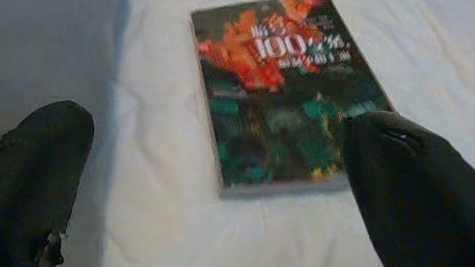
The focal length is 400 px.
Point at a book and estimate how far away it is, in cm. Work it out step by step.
Pixel: (285, 85)
Edge pixels: (209, 109), (377, 81)
Size in pixels = √((377 − 209)² + (109 − 81)²) = 170 px
True size ≈ 14.1 cm
Distance = focal length × true size / size in pixels = 400 × 14.1 / 170 = 33.2 cm
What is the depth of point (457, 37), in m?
0.390
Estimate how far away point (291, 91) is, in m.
0.323
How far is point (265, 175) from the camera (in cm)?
27.5
